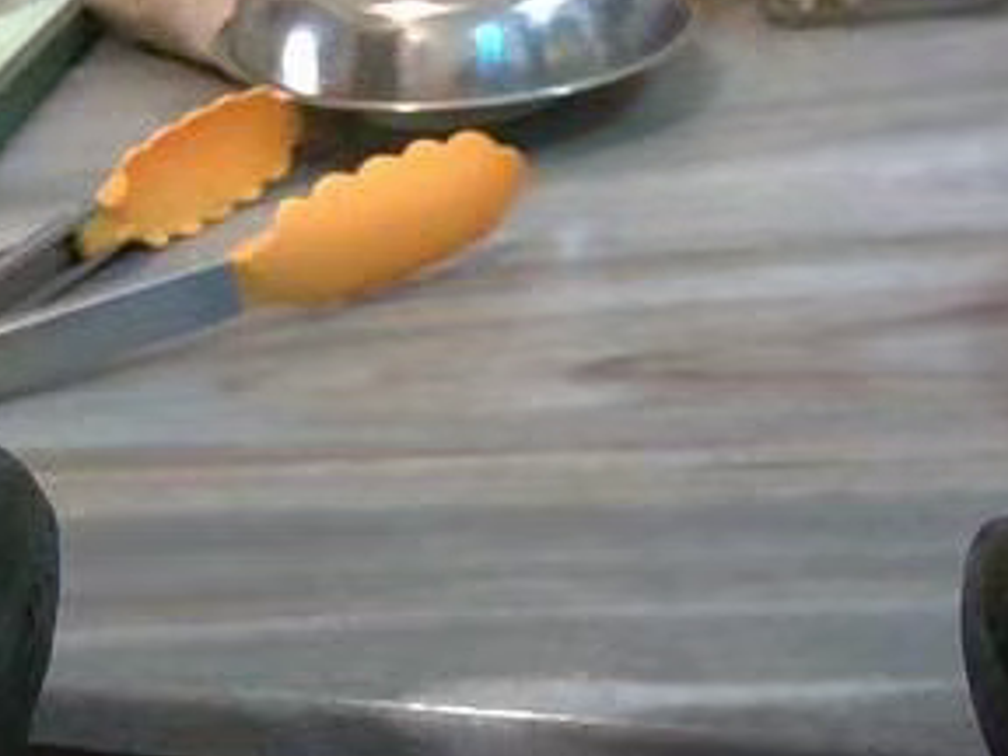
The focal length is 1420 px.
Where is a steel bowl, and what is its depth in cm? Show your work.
Pixel: (432, 8)
Endpoints: (236, 10), (687, 10)
Apparent size = 687 - 236 = 451 px
Physical size ≈ 15.7 cm
Distance = focal length × physical size / apparent size = 1420 × 15.7 / 451 = 49.4 cm
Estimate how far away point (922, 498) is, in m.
0.274
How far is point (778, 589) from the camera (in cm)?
25.7
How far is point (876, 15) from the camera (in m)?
0.550
